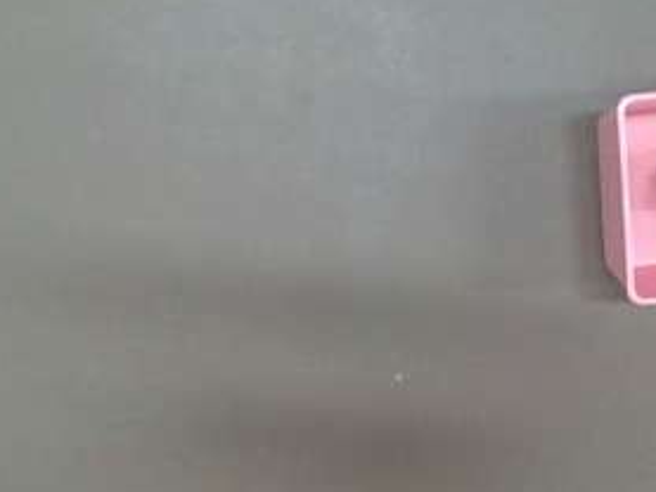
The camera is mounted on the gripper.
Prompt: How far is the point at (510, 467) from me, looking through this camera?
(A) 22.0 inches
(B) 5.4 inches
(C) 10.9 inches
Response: (A) 22.0 inches

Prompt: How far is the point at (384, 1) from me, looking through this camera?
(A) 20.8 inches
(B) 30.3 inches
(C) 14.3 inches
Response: (A) 20.8 inches

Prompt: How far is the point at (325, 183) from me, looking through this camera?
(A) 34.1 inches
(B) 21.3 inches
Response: (B) 21.3 inches

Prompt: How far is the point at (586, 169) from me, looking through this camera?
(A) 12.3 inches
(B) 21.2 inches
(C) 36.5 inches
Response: (B) 21.2 inches

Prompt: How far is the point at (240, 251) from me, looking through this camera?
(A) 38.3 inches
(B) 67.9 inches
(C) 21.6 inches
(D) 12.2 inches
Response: (C) 21.6 inches

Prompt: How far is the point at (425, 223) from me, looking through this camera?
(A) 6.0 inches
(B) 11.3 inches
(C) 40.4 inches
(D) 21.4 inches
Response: (D) 21.4 inches

